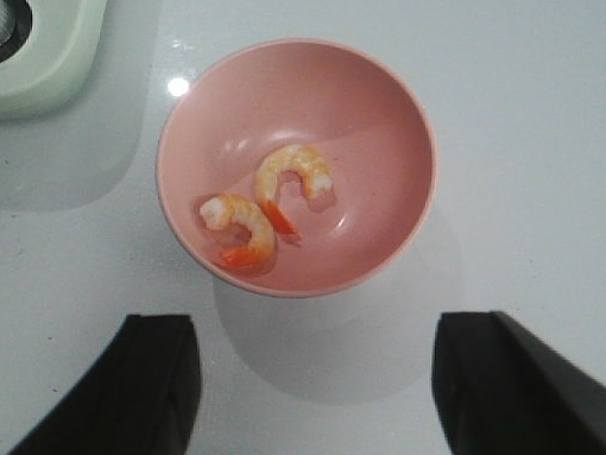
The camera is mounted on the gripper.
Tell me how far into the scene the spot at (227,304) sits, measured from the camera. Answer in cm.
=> Approximately 32.5 cm.
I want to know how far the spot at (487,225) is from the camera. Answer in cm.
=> Approximately 33.4 cm.
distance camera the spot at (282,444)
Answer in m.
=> Approximately 0.303 m.
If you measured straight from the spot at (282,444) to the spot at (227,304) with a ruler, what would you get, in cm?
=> Approximately 7.7 cm.
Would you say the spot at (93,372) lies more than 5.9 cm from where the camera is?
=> Yes.
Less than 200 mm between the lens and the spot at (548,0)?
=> No.
